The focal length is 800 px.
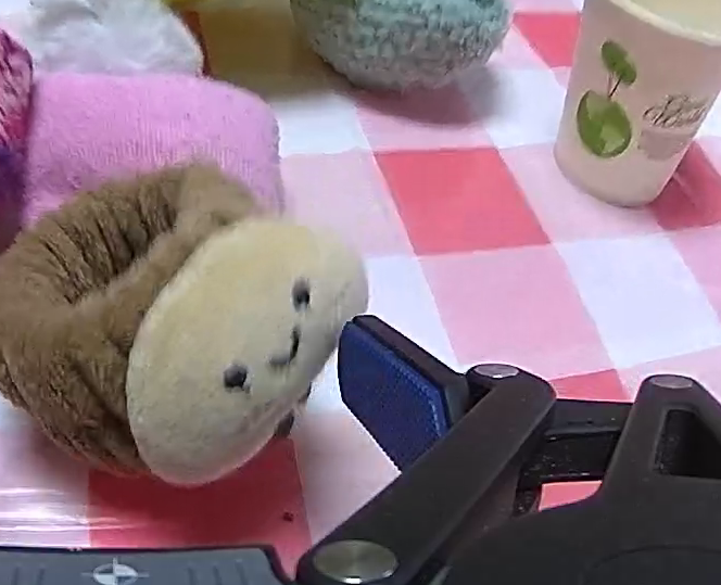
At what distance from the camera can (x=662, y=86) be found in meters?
0.254

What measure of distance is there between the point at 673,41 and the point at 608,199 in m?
0.071

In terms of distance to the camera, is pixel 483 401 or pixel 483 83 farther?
pixel 483 83

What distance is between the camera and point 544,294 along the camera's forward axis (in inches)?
10.18

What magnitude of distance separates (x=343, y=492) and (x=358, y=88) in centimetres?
17.7

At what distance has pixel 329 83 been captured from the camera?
317 mm

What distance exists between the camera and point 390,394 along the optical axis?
11.4 cm

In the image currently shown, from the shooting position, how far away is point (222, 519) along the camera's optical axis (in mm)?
187

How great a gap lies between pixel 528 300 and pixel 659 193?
0.094 m

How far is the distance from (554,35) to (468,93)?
85 millimetres

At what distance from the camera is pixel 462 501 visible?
2.93 inches

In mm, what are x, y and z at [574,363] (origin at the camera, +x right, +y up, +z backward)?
(67, -23, -242)

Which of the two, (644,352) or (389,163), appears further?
(389,163)

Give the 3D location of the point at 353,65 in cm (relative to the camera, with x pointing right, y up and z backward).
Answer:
(-0.1, 8.5, -30.0)

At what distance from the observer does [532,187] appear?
295mm

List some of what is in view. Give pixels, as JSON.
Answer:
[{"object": "brown plush slipper", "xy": [169, 330]}]

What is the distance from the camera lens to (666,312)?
0.264 metres
